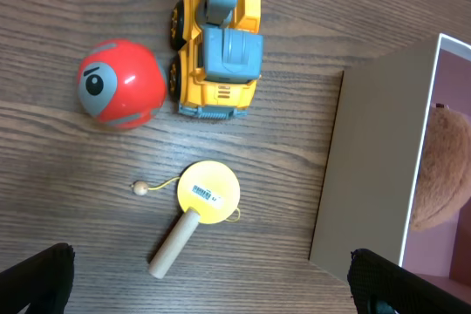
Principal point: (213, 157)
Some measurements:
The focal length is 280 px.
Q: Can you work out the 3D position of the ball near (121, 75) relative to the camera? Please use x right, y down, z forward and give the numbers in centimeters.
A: (-5.5, -4.9, 16.7)
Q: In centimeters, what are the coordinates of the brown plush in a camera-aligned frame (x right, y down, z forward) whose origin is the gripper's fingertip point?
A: (17.4, -2.9, 10.9)
